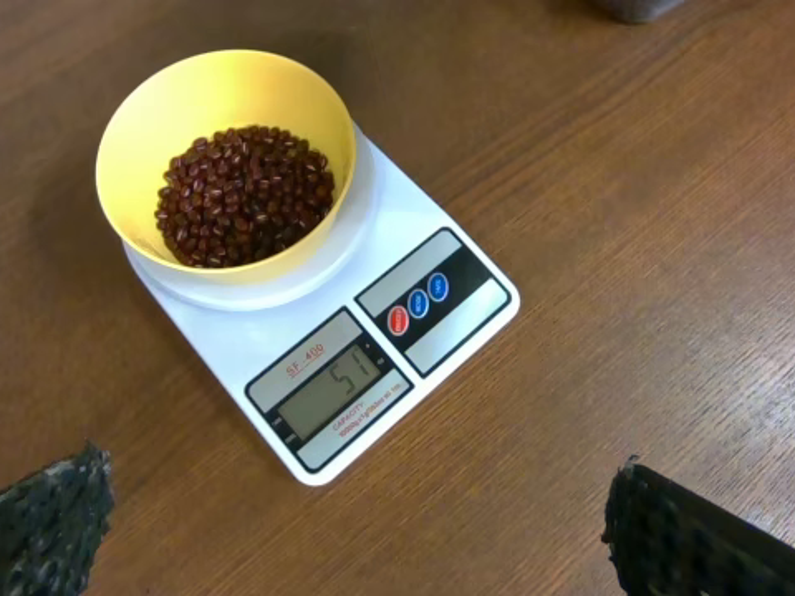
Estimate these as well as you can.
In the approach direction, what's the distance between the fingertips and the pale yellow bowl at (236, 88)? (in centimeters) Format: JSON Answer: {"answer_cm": 23.0}
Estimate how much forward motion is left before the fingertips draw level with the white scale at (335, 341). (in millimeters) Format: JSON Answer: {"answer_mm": 170}
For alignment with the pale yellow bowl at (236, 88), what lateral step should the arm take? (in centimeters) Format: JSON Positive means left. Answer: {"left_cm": 6.9}
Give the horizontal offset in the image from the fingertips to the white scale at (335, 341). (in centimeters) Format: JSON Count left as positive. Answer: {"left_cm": 1.6}
